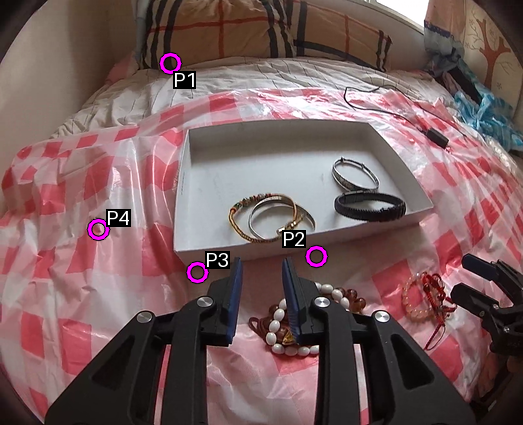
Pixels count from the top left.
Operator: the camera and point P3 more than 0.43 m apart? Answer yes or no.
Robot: No.
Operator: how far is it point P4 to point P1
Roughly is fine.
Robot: roughly 0.77 m
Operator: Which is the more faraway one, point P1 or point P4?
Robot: Farther: point P1
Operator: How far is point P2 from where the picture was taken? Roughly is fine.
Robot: Point P2 sits about 0.18 m away.
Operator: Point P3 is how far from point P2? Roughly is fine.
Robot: About 0.11 m, straight-line.
